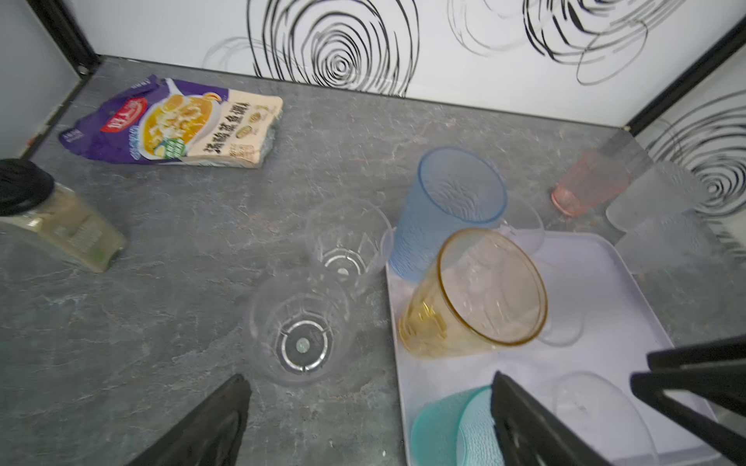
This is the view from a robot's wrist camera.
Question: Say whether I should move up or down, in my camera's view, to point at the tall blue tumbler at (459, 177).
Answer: up

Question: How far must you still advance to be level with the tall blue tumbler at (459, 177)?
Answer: 19.7 centimeters

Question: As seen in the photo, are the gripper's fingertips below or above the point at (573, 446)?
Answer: above

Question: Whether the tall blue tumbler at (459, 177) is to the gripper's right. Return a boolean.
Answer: true

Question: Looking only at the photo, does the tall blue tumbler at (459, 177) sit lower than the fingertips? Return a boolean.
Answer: false

